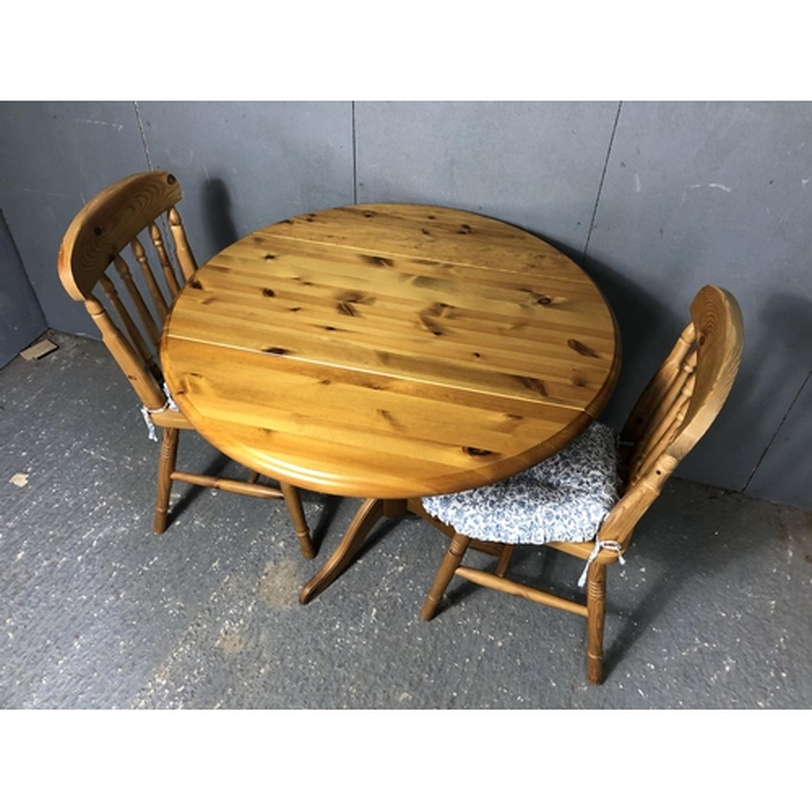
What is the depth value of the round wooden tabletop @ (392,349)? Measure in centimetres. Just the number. 175.2
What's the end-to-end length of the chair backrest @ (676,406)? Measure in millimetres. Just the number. 515
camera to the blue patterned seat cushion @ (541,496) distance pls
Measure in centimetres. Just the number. 178.6
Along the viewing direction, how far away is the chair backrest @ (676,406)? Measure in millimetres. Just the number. 1693
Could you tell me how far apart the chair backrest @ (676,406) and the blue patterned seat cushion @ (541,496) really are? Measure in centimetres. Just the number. 31.9
